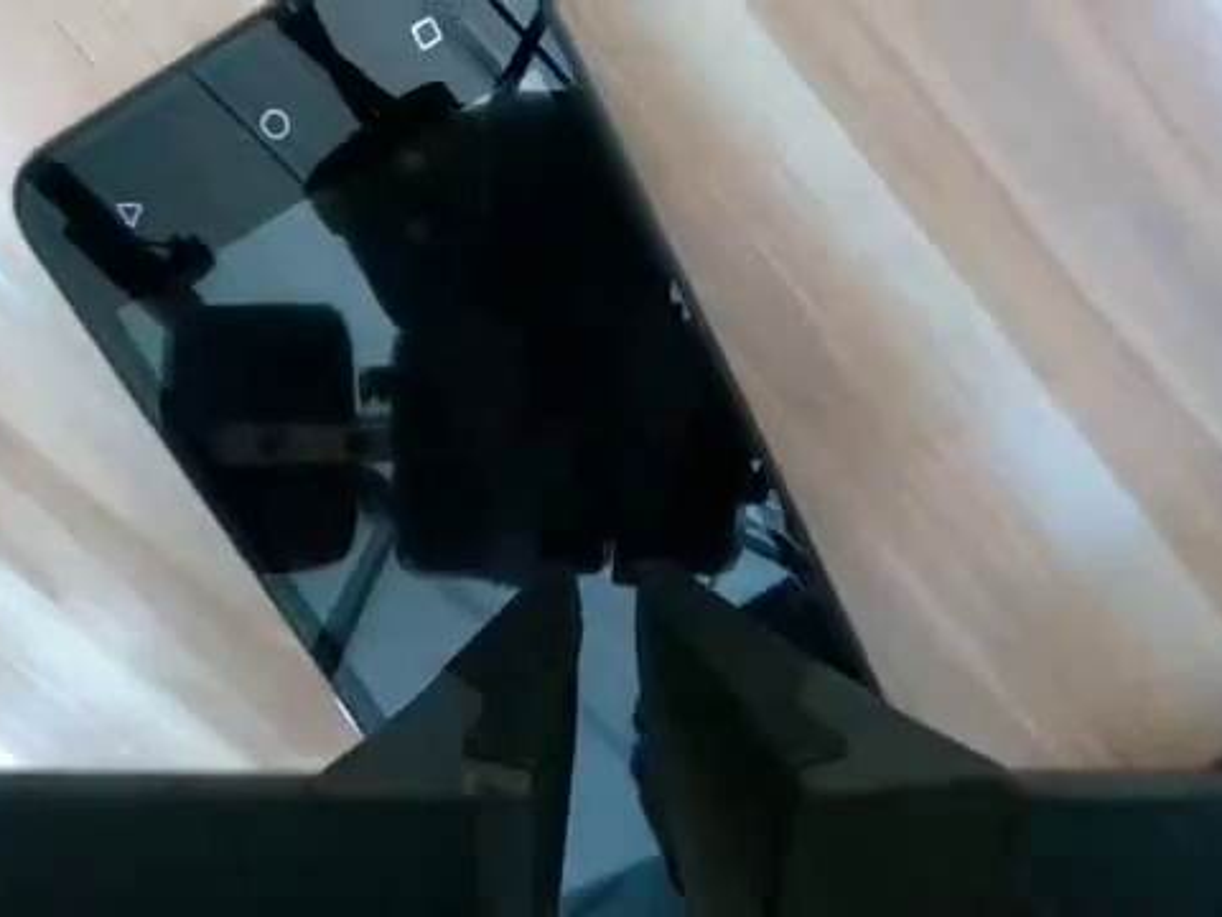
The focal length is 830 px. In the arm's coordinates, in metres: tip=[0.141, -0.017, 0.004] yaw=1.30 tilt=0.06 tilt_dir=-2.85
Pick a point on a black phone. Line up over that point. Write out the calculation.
Black phone: pixel (334, 225)
Where the gripper would land: (615, 541)
Gap right in the picture ≈ -0.038 m
Gap up in the picture ≈ 0.048 m
Picture right, in the arm's axes = (cos(yaw), sin(yaw)) = (cos(1.30), sin(1.30)) = (0.267, 0.964)
Picture up, in the arm's axes = (-sin(yaw), cos(yaw)) = (-0.964, 0.267)
Move = gap right · picture right + gap up · picture up = -0.038 · (0.267, 0.964) + 0.048 · (-0.964, 0.267) = (-0.056, -0.024) m
Goal = tip + move = (0.141, -0.017) + (-0.056, -0.024) = (0.085, -0.041) m
Length of the move = √((-0.056)² + (-0.024)²) = 0.061 m
Lined up already (within 0.02 m)? 0.061 ≥ 0.02, so no
